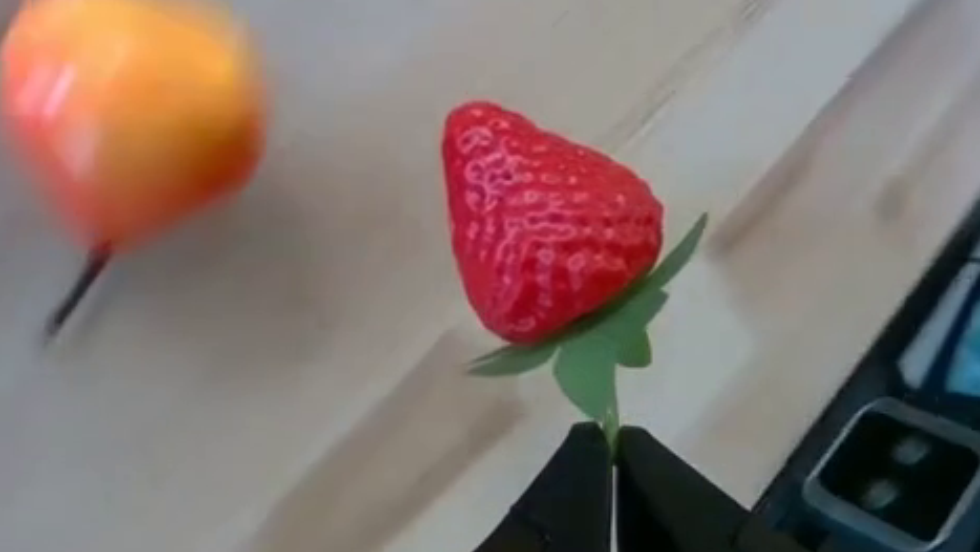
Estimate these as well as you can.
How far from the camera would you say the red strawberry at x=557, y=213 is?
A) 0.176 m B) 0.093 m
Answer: B
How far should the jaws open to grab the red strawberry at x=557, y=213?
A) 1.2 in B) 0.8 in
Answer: A
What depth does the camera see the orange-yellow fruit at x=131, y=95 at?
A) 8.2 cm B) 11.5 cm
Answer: A
